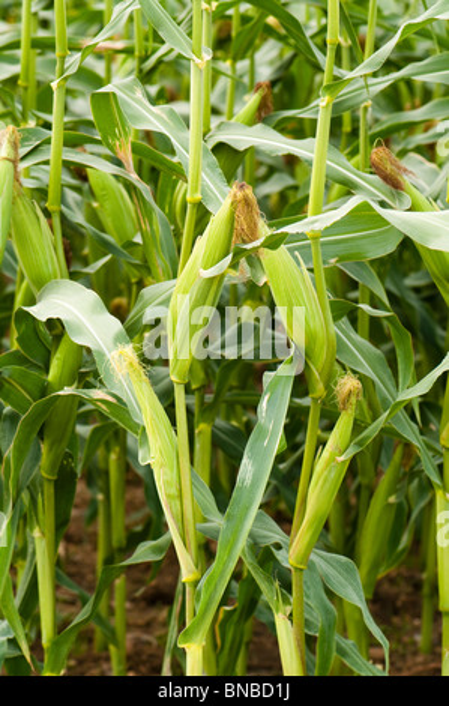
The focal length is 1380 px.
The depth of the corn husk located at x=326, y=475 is 1.62 m.
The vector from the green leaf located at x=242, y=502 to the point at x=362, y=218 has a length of 0.42 m.
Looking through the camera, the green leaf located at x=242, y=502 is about 1.58 m away.
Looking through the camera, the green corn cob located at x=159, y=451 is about 1.58 m away.
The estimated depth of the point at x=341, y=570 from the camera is 1.75 m.
